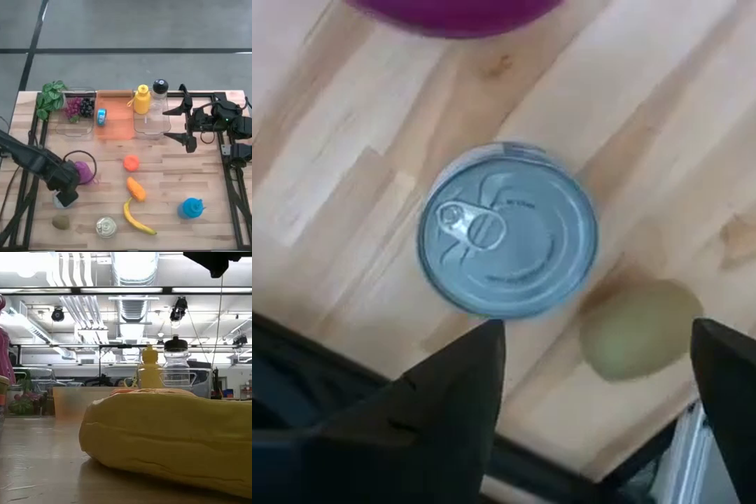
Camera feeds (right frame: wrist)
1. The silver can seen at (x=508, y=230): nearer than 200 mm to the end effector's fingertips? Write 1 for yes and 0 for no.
1
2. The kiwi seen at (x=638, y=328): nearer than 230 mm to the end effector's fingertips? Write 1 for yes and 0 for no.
1
